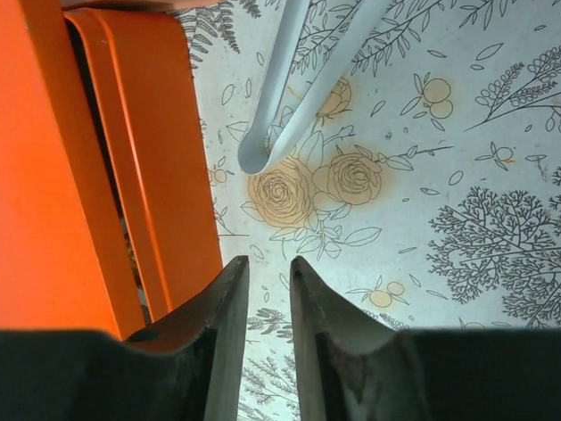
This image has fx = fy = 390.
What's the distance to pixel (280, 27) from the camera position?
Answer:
18 cm
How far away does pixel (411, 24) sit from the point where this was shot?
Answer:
15 cm
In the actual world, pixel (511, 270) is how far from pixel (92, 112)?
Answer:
19 cm
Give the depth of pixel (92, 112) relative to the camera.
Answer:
16 cm
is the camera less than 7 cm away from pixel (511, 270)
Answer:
no
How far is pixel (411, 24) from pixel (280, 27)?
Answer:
6 cm
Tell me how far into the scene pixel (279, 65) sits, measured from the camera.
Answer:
18 cm
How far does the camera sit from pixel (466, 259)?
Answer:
18 cm
